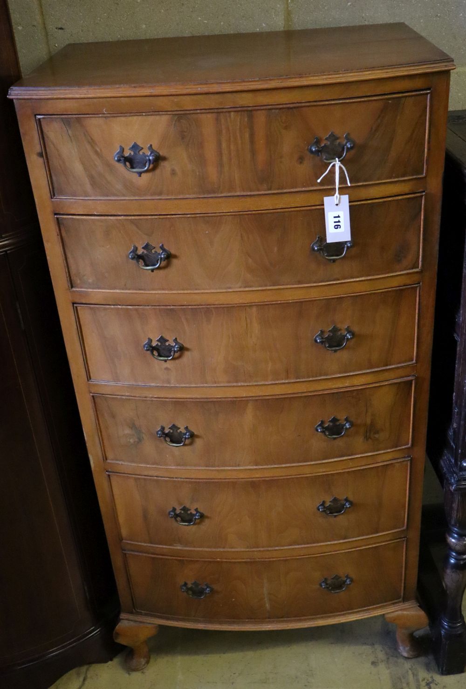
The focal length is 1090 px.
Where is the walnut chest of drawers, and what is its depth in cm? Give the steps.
Position in the image: (246, 313)
Opposite edges: (227, 38), (270, 627)
Span in the image = sqrt((270 - 227)**2 + (627 - 38)**2) = 591 px
Actual span ~ 99.2 cm
Depth = focal length * actual span / span in the image = 1090 * 99.2 / 591 = 183.0 cm
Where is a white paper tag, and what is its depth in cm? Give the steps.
Position in the image: (337, 219)
Opposite edges: (334, 196), (339, 241)
Span in the image = sqrt((339 - 334)**2 + (241 - 196)**2) = 45 px
Actual span ~ 7.1 cm
Depth = focal length * actual span / span in the image = 1090 * 7.1 / 45 = 172.0 cm
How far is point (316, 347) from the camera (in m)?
1.85
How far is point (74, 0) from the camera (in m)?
2.06
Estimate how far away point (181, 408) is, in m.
1.91
